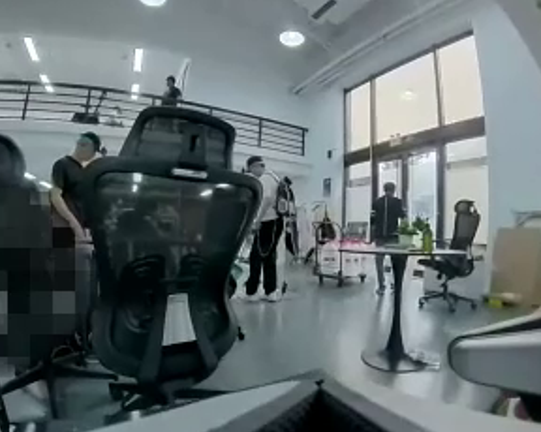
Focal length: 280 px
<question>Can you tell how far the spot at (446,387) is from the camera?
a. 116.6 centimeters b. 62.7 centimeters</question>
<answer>a. 116.6 centimeters</answer>
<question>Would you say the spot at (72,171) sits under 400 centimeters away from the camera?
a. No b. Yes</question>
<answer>b. Yes</answer>
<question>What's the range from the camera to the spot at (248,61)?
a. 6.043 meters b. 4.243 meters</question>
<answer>a. 6.043 meters</answer>
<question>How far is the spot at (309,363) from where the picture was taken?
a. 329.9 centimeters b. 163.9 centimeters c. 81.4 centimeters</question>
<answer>b. 163.9 centimeters</answer>
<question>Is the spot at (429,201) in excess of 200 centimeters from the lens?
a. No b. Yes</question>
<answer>b. Yes</answer>
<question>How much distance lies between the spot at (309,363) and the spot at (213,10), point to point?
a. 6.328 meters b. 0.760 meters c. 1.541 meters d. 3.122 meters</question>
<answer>a. 6.328 meters</answer>
